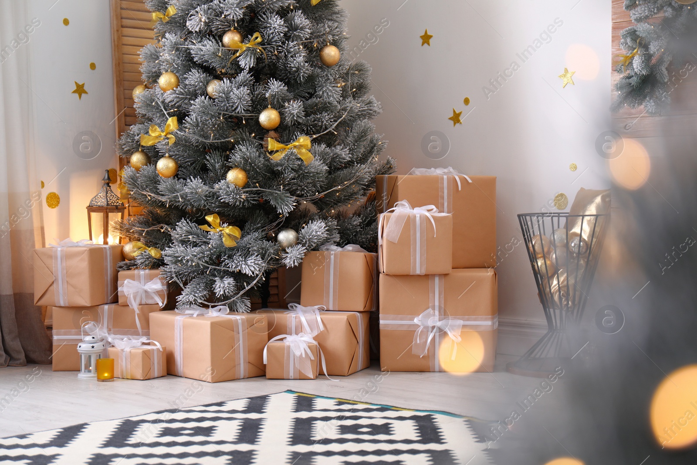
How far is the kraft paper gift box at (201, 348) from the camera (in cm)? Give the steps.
Opposite edges: (150, 336), (267, 326)
True span: about 35.7 cm
Span in pixels = sqrt((267 - 150)^2 + (336 - 326)^2) = 117 px
Focal length: about 1600 px
Distance from the camera = focal length * true span / span in pixels = 1600 * 35.7 / 117 = 488.2 cm
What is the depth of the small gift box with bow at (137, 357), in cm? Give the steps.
Opposite edges: (108, 356), (165, 356)
True span: about 17.3 cm
Span in pixels = 165 - 108 = 57 px
Distance from the camera = focal length * true span / span in pixels = 1600 * 17.3 / 57 = 485.6 cm
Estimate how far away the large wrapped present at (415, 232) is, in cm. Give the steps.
Opposite edges: (404, 199), (404, 274)
True span: about 22.9 cm
Span in pixels = 274 - 199 = 75 px
Distance from the camera = focal length * true span / span in pixels = 1600 * 22.9 / 75 = 488.5 cm
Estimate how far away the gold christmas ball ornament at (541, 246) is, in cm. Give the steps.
Opposite edges: (541, 234), (541, 257)
True span: about 7.0 cm
Span in pixels = 257 - 234 = 23 px
Distance from the camera = focal length * true span / span in pixels = 1600 * 7.0 / 23 = 487.0 cm
